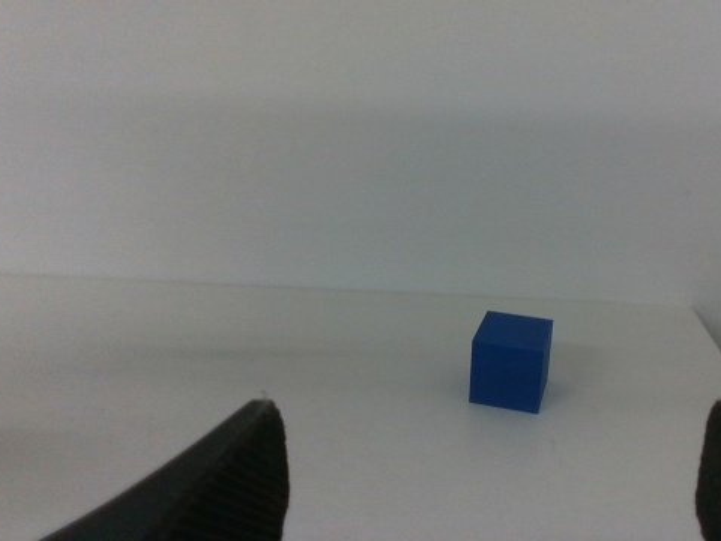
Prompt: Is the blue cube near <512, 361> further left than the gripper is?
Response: No.

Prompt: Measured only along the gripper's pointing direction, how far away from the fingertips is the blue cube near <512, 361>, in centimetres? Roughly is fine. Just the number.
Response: 31

